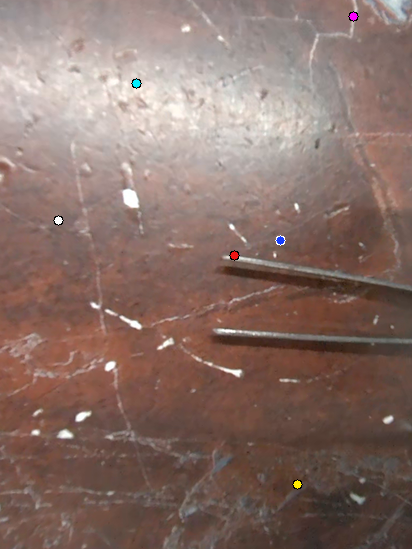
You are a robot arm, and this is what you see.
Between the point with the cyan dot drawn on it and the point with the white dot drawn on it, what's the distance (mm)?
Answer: 42 mm
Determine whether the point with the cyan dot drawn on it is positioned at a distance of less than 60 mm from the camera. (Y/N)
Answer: N
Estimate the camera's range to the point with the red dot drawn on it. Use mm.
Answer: 104 mm
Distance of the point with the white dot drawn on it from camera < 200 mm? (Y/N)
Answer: Y
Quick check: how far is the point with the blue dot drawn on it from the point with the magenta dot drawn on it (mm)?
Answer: 71 mm
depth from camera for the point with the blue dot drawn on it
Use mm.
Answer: 106 mm
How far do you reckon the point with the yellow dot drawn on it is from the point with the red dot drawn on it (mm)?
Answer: 70 mm
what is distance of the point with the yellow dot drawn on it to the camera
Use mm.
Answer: 103 mm
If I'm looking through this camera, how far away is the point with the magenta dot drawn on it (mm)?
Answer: 111 mm
